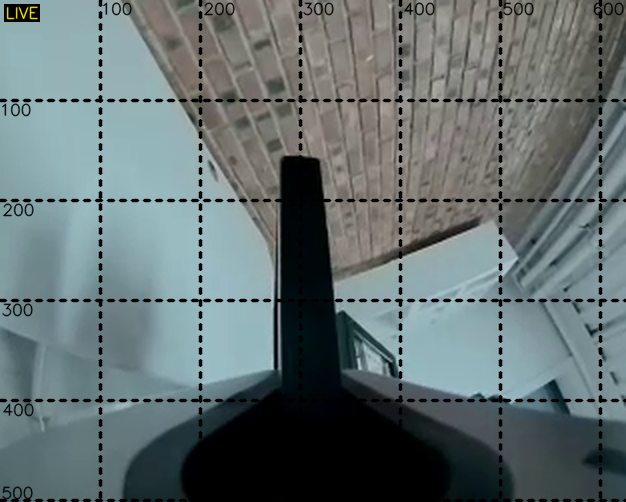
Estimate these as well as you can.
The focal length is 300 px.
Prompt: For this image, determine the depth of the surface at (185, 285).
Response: 404 mm

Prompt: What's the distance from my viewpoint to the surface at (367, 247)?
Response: 1528 mm

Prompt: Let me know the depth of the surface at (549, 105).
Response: 1010 mm

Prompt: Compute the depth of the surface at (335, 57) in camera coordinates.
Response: 651 mm

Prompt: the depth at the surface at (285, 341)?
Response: 98 mm

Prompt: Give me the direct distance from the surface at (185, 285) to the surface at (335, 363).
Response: 359 mm

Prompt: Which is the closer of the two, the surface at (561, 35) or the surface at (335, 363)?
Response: the surface at (335, 363)

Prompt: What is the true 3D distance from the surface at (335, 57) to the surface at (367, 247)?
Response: 1012 mm

